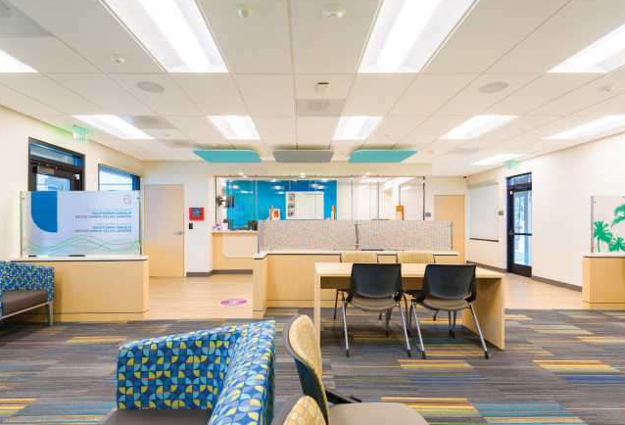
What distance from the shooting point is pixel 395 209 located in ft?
27.1

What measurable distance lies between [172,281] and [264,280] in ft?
12.4

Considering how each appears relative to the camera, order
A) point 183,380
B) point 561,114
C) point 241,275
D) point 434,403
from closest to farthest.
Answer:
point 183,380 → point 434,403 → point 561,114 → point 241,275

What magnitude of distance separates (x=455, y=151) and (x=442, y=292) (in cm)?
454

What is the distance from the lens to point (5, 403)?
2367 mm

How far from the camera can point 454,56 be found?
303 centimetres

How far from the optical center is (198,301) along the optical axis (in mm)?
5472

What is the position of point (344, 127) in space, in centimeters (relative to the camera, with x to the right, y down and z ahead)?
(56, -152, 572)

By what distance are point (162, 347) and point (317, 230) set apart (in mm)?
4029

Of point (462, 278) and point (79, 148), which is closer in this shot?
point (462, 278)

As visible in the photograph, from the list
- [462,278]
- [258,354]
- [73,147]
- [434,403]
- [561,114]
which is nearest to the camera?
[258,354]

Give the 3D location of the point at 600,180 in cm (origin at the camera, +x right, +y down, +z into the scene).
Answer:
(540, -59, 612)

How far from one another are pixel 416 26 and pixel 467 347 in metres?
3.33

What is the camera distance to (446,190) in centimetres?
1073

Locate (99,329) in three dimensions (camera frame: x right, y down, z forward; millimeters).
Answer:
(-2803, 1537, 4010)

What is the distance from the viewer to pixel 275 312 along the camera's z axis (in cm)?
477

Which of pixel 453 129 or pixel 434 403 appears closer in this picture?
pixel 434 403

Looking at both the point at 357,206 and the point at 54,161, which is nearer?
the point at 54,161

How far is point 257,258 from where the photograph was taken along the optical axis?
458 cm

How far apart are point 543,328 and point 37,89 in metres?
7.00

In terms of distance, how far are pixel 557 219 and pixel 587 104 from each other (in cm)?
362

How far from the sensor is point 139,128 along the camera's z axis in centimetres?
522

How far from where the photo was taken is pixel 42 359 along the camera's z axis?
123 inches
